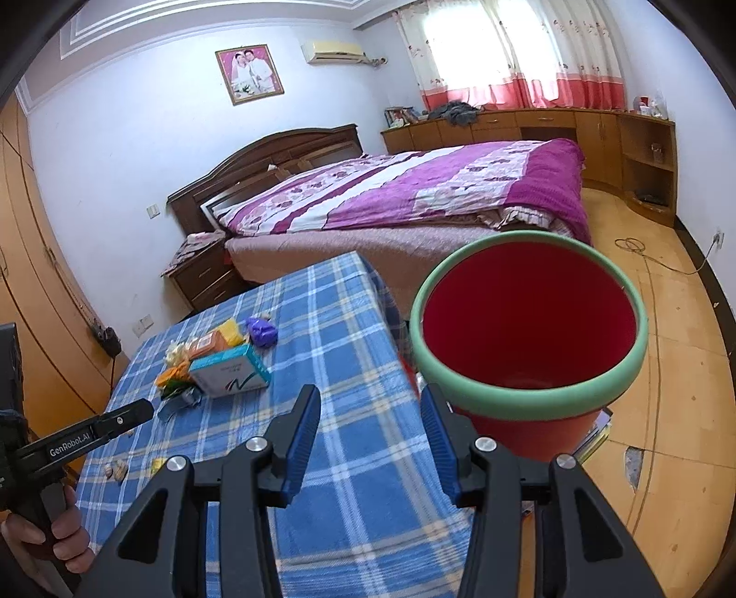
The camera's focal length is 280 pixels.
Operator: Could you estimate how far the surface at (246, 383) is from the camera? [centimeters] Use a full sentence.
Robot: The surface at (246, 383) sits 28.7 centimeters from the camera.
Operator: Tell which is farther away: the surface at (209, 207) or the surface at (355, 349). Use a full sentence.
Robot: Depth comparison of the surface at (209, 207) and the surface at (355, 349): the farther is the surface at (209, 207).
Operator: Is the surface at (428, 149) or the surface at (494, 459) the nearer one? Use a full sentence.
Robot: Between the surface at (428, 149) and the surface at (494, 459), the one closer to the camera is the surface at (494, 459).
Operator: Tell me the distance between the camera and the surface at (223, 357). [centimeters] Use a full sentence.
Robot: The camera's distance to the surface at (223, 357) comes out to 27.3 centimeters.
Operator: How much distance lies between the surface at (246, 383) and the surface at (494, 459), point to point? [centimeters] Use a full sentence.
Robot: The surface at (246, 383) and the surface at (494, 459) are 28.0 centimeters apart.
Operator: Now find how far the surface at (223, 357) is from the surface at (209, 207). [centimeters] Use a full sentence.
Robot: The segment joining the surface at (209, 207) and the surface at (223, 357) has a length of 200.8 centimeters.
